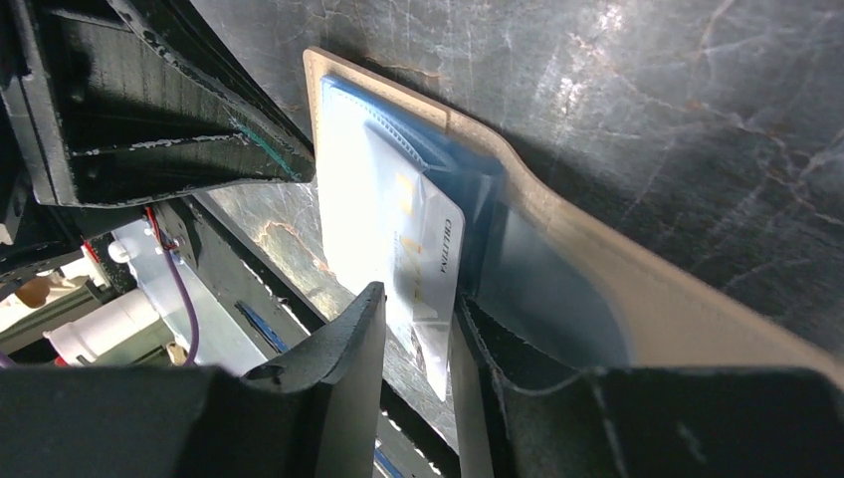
side-to-side offset of the tan leather-like folding card holder located at (647, 300) from fingertips
Answer: Right by 54 mm.
